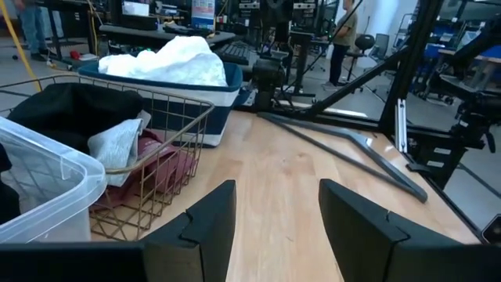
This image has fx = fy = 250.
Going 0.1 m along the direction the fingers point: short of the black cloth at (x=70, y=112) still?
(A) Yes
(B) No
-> A
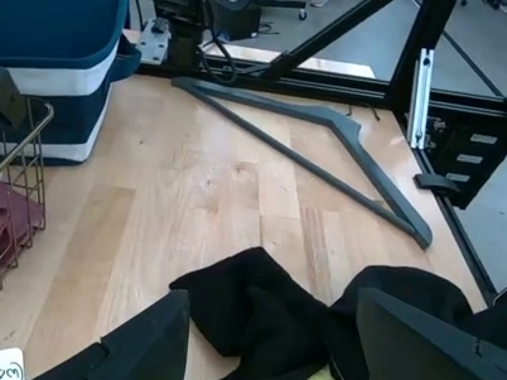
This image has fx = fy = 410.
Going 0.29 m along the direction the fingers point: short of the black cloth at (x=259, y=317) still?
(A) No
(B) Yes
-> A
